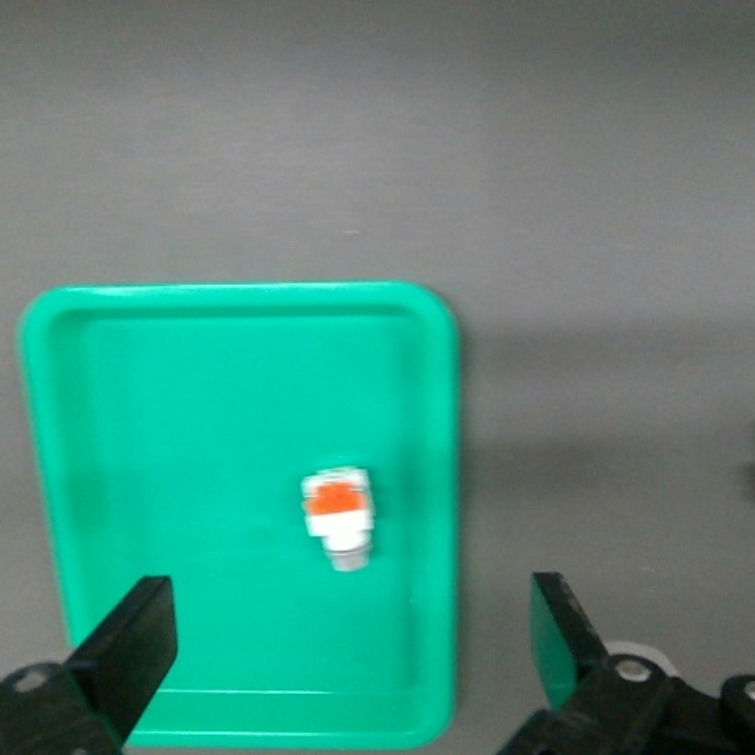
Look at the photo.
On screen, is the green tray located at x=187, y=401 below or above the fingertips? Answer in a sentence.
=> The green tray located at x=187, y=401 appears above the fingertips in the image.
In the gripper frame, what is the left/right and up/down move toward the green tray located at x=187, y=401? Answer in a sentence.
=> Move the gripper 126 millimetres to the left and 29 millimetres up.
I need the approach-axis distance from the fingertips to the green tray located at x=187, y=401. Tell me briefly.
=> About 243 millimetres along the axis.
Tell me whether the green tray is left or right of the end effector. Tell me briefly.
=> Left.
